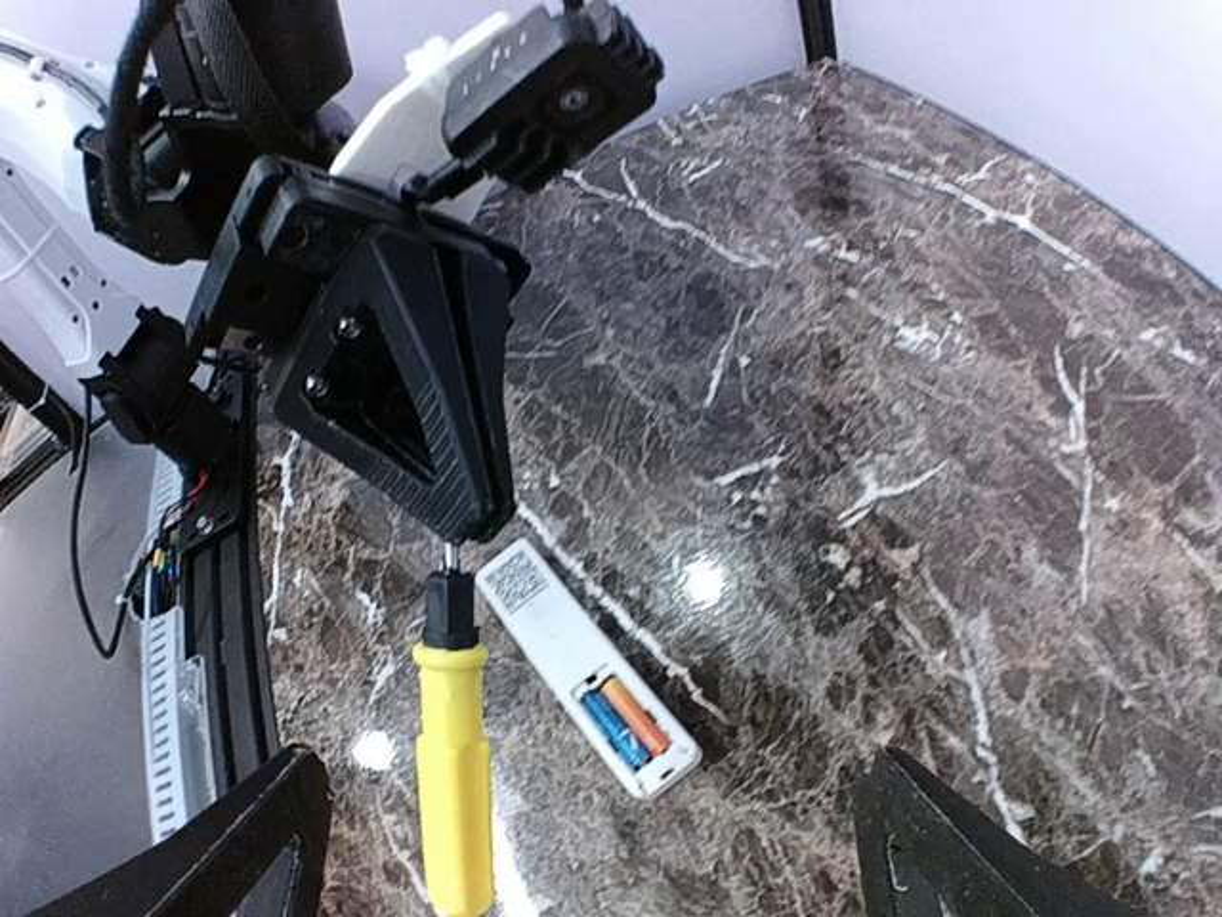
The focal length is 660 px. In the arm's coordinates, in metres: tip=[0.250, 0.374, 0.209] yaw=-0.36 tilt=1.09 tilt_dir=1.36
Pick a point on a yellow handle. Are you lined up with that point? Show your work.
Yellow handle: at (451, 746)
Where the gripper would land if it went straight down: (724, 838)
Offset right in the image ≈ -0.049 m
Offset up in the image ≈ 0.018 m
Image right, in the arm's axes = (cos(yaw), sin(yaw)) = (cos(-0.36), sin(-0.36)) = (0.936, -0.352)
Image up, in the arm's axes = (-sin(yaw), cos(yaw)) = (0.352, 0.936)
Move = offset right × image right + offset up × image up = -0.049 × (0.936, -0.352) + 0.018 × (0.352, 0.936) = (-0.040, 0.034) m
Target = tip + move = (0.250, 0.374) + (-0.040, 0.034) = (0.210, 0.408) m
Length of the move = √((-0.040)² + 0.034²) = 0.052 m
Lined up (within 0.02 m)? 0.052 ≥ 0.02, so no
